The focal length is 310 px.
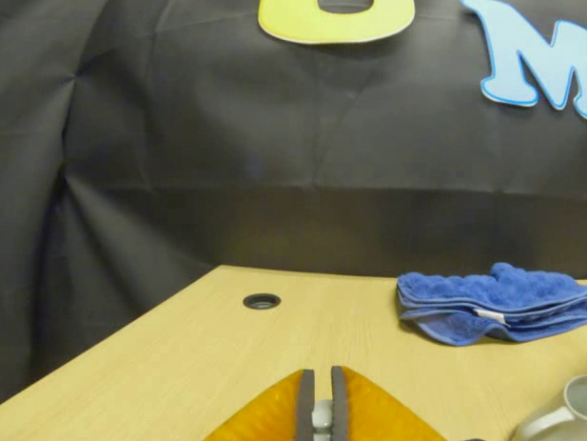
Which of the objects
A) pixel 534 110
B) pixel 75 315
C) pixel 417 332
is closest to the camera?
pixel 417 332

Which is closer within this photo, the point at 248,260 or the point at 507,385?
the point at 507,385

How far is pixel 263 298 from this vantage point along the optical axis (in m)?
0.506

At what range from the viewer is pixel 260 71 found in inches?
20.87

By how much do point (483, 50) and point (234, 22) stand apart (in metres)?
0.521

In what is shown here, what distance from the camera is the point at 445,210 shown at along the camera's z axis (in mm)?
509

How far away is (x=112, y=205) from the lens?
0.641 metres

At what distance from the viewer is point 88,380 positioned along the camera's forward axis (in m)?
0.234

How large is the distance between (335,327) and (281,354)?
104mm

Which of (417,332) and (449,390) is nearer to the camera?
(449,390)

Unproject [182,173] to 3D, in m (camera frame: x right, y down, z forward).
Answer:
(-0.232, -0.111, 0.600)

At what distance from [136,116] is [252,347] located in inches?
23.36

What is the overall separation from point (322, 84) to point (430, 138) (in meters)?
0.229

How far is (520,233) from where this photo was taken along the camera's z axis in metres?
0.475

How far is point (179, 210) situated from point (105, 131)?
11.93 inches

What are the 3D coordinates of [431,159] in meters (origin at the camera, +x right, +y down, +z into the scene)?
(0.245, -0.128, 0.498)

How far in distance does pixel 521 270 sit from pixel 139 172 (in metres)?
0.806

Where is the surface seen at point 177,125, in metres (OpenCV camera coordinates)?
(-0.245, -0.227, 0.578)

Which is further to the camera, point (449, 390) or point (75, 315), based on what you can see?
point (75, 315)

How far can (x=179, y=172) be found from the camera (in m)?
0.600

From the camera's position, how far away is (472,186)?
1.593ft

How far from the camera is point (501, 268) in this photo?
44.5cm

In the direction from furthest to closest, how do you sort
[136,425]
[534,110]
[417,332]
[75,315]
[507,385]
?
[75,315], [534,110], [417,332], [507,385], [136,425]
